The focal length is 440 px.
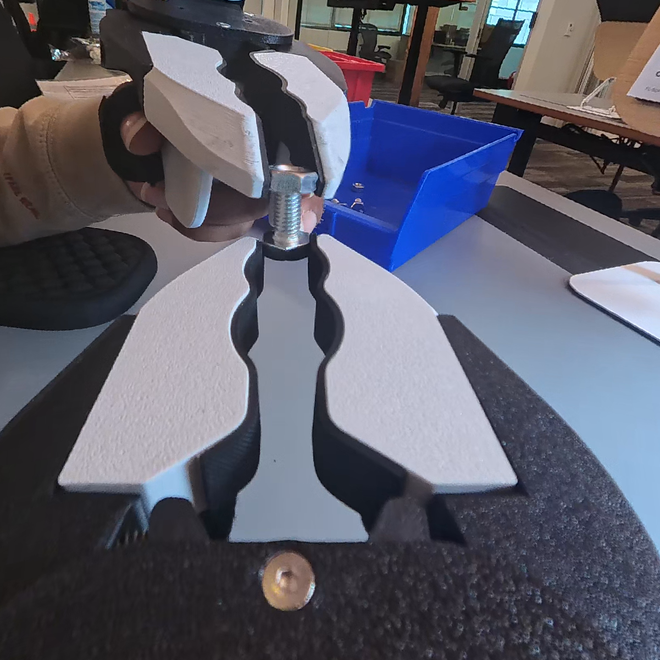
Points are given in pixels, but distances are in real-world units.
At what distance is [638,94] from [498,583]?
45.8 cm

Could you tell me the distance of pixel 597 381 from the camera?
1.089 feet

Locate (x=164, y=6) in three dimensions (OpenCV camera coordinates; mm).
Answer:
(-69, -134, 160)

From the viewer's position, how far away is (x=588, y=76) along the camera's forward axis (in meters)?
4.64

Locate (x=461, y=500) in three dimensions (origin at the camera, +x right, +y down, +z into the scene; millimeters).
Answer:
(18, 23, 68)

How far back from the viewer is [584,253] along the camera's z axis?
20.12 inches

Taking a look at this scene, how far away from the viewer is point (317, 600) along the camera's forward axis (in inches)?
2.08

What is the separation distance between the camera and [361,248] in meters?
0.40

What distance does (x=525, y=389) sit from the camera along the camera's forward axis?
8.4 centimetres

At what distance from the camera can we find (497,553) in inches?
2.46

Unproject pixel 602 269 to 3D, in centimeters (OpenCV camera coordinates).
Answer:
(27.9, -6.9, 48.5)

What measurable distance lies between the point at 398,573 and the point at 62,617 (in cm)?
3.6

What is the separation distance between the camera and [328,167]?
0.12m

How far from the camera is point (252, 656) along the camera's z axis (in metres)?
0.05
